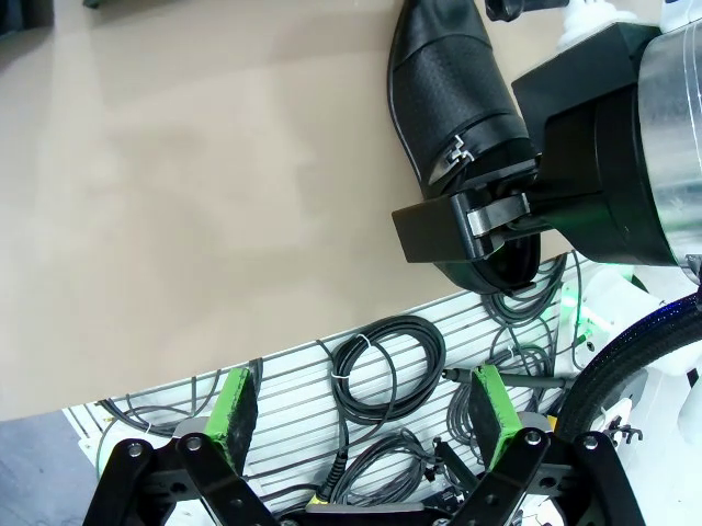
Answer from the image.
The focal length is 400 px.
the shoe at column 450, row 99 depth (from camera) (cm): 26.3
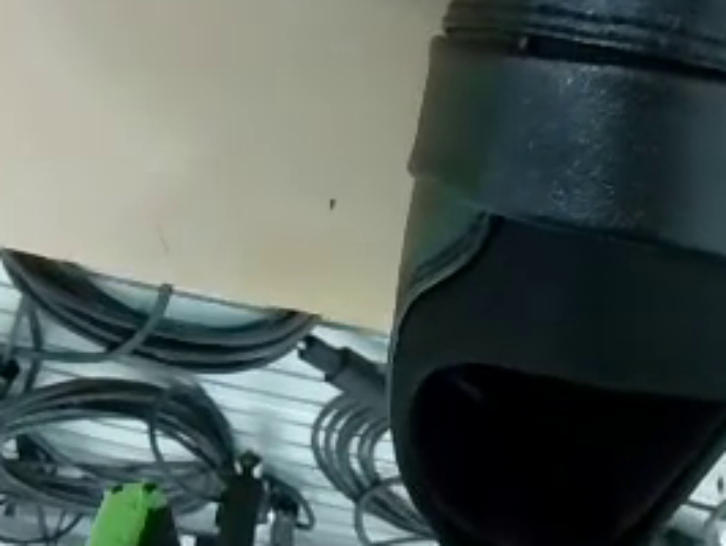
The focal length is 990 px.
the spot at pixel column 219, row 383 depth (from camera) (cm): 62.6
